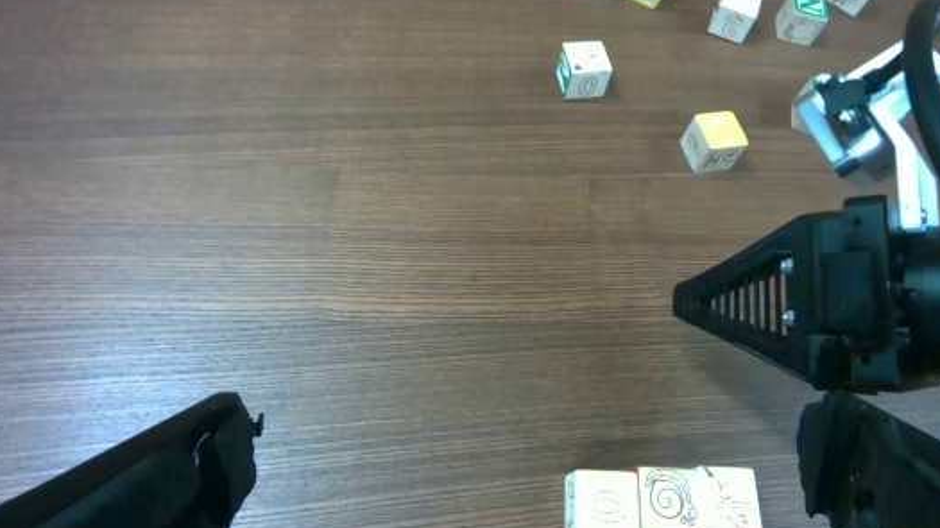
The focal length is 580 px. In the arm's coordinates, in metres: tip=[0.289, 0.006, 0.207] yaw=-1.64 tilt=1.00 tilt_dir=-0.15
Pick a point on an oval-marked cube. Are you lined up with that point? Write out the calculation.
Oval-marked cube: pixel (715, 142)
Where the gripper would land if it went straight down: (475, 515)
Gap right in the image ≈ 0.145 m
Gap up in the image ≈ 0.225 m
Image right, in the arm's axes = (cos(yaw), sin(yaw)) = (cos(-1.64), sin(-1.64)) = (-0.069, -0.998)
Image up, in the arm's axes = (-sin(yaw), cos(yaw)) = (0.998, -0.069)
Move = gap right × image right + gap up × image up = 0.145 × (-0.069, -0.998) + 0.225 × (0.998, -0.069) = (0.215, -0.160) m
New position = tip + move = (0.289, 0.006) + (0.215, -0.160) = (0.504, -0.154) m
Distance to move = √(0.215² + (-0.160)²) = 0.268 m
Lined up (within 0.02 m)? 0.268 ≥ 0.02, so no
